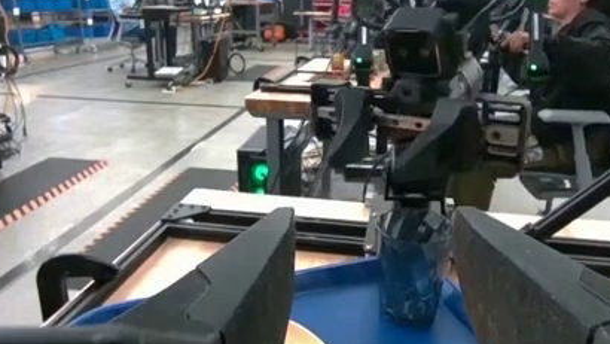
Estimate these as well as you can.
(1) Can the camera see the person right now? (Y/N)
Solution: Y
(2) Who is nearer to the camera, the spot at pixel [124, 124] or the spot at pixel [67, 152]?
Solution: spot at pixel [67, 152]
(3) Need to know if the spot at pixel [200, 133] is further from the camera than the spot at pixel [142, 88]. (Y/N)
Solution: N
